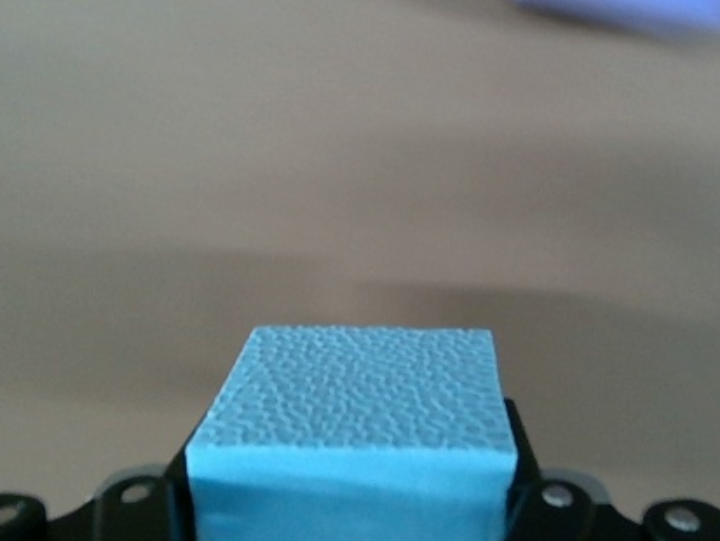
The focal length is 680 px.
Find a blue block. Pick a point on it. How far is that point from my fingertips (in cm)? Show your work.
Where the fingertips would meet: pixel (369, 431), depth ≈ 16.4 cm
Blue block: pixel (353, 458), depth ≈ 11.6 cm
Ahead = object depth - fingertip depth = 11.6 - 16.4 = -4.8 cm
Right of the fingertips ≈ 0.0 cm
Down from the fingertips ≈ -1.3 cm
Straight-line distance = sqrt(ahead^2 + right^2 + down^2) = sqrt((-4.8)^2 + 0.0^2 + (-1.3)^2) = 5.0 cm
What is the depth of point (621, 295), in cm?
24.8
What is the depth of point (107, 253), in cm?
24.6
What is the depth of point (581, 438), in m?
0.258
